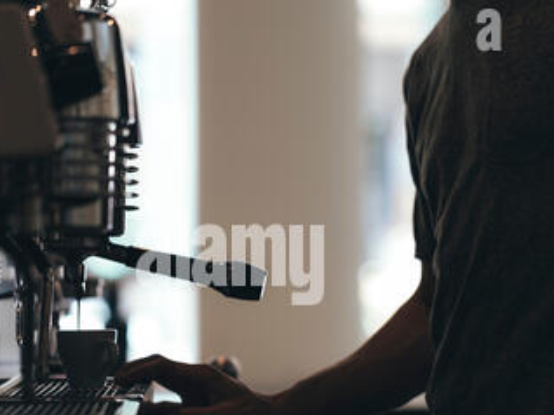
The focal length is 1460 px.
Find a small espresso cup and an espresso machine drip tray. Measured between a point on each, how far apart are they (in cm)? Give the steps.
Small espresso cup: at (87, 356), depth ~ 157.8 cm
Espresso machine drip tray: at (47, 391), depth ~ 150.8 cm
Gap across the image ~ 4.7 cm
Depth gap = 157.8 - 150.8 = 7.0 cm
Total distance = sqrt(gap across the image**2 + depth gap**2) = sqrt(4.7**2 + 7.0**2) = 8.4 cm
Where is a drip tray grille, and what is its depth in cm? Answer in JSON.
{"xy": [51, 407], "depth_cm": 139.3}
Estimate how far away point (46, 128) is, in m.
1.21
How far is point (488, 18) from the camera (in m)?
1.56
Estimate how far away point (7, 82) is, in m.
1.21
